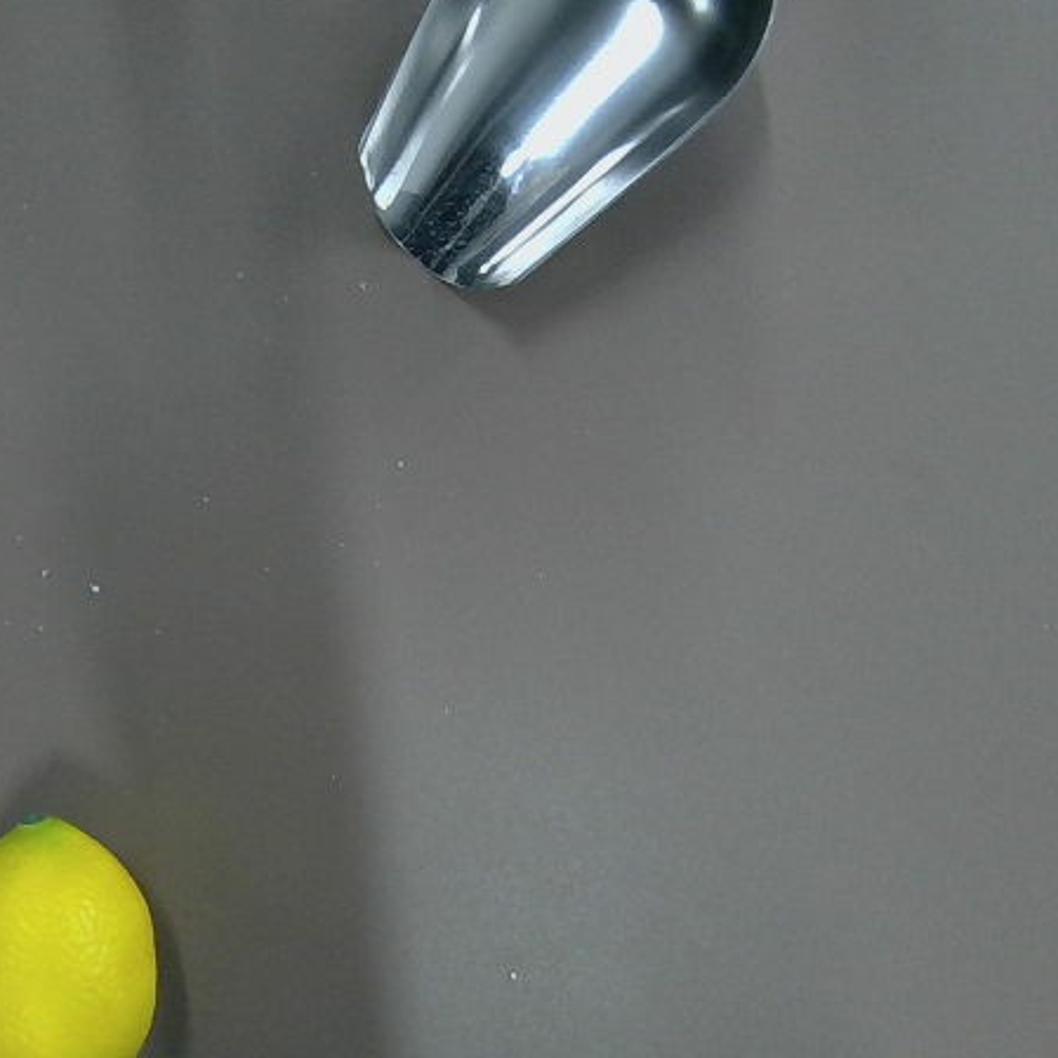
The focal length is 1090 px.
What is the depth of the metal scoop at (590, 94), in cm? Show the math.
Physical size: about 9.2 cm
Opposite edges: (427, 8), (679, 141)
Size in pixels = sqrt((679 - 427)^2 + (141 - 8)^2) = 285 px
Depth = focal length * physical size / size in pixels = 1090 * 9.2 / 285 = 35.2 cm
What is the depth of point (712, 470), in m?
0.37
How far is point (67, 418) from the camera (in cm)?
39.5
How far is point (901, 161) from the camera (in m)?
0.37
